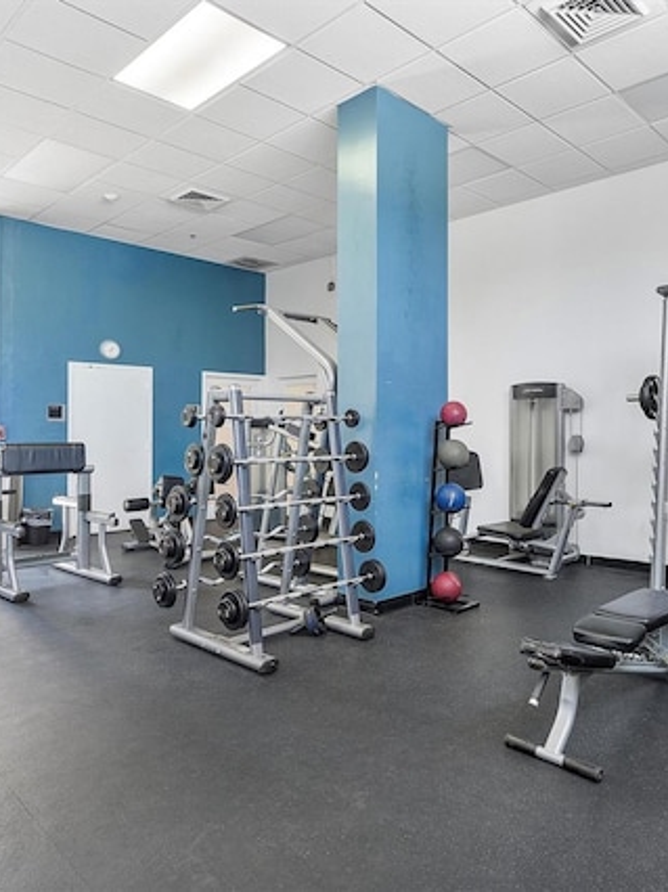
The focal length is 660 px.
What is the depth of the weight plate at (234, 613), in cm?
320.5
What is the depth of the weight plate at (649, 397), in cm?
359.6
